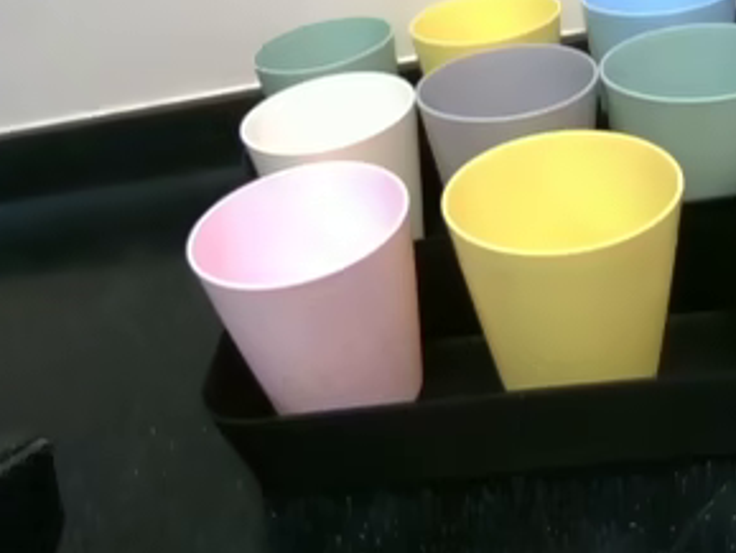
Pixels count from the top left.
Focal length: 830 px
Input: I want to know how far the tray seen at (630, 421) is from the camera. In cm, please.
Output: 27.0 cm
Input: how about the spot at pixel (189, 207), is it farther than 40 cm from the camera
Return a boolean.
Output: true
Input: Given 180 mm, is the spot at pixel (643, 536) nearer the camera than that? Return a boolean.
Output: false
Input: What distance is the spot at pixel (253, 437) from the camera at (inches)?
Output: 11.3 in
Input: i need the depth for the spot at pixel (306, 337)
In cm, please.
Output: 26.8 cm
